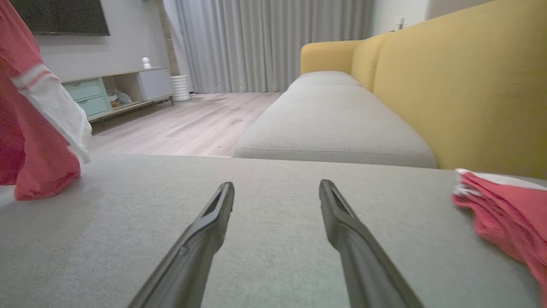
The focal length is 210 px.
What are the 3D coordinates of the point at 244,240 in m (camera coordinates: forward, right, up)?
(0.222, -0.031, -0.073)

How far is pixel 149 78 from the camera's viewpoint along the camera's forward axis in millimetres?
2458

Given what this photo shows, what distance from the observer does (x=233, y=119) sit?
7.145 ft

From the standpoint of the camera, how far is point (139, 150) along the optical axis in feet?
5.060

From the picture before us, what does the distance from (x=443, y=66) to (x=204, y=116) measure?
2.183 metres

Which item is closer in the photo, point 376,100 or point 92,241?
point 92,241

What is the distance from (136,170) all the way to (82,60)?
8.581 ft

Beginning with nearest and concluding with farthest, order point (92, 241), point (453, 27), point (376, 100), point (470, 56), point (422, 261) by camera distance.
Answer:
point (422, 261) → point (92, 241) → point (470, 56) → point (453, 27) → point (376, 100)

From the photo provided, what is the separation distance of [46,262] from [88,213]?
79 mm

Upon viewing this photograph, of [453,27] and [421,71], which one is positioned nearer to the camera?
[453,27]

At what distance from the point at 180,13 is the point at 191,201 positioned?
424.4 centimetres

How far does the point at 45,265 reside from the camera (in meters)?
0.211

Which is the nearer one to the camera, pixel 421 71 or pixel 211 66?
pixel 421 71

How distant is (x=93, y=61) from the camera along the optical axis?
7.099 feet

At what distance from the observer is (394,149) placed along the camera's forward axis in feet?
1.715

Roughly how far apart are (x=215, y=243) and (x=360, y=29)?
382.0cm

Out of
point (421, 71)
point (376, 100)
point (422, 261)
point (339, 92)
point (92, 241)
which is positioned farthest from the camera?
point (339, 92)

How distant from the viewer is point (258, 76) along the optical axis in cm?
358.0

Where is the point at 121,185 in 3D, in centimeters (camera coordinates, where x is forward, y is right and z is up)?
(34.7, -25.4, -2.3)

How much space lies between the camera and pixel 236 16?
321.9 centimetres

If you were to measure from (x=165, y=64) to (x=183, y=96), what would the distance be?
0.549 metres

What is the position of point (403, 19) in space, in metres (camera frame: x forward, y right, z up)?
(1.734, 1.097, 1.290)

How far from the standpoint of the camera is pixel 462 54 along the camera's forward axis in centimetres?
48.8
